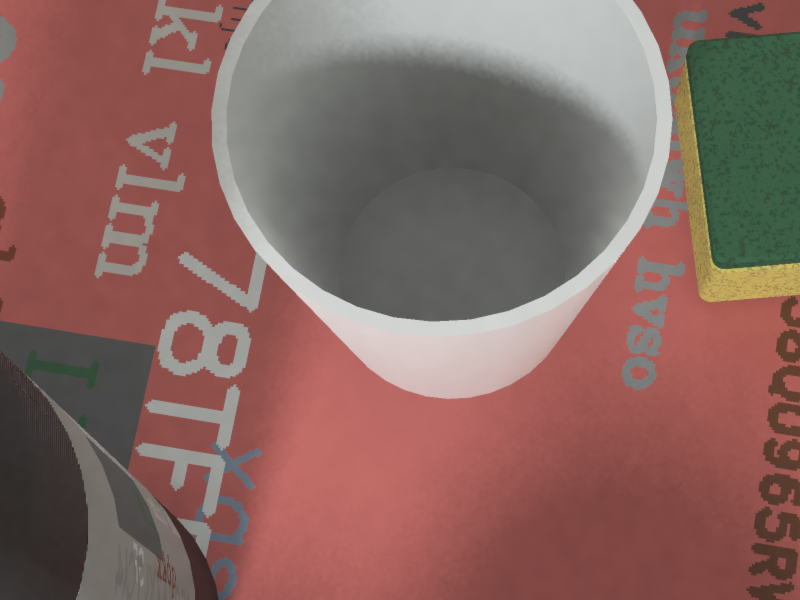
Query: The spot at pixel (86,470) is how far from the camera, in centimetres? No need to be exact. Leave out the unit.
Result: 30
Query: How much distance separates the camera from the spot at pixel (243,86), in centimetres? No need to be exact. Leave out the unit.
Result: 36
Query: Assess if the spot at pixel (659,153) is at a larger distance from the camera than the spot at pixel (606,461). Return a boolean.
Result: False
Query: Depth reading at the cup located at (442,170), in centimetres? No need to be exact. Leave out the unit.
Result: 46
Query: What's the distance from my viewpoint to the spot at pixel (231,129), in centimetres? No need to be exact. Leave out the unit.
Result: 36
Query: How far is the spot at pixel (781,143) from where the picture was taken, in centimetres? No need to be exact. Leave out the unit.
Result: 43
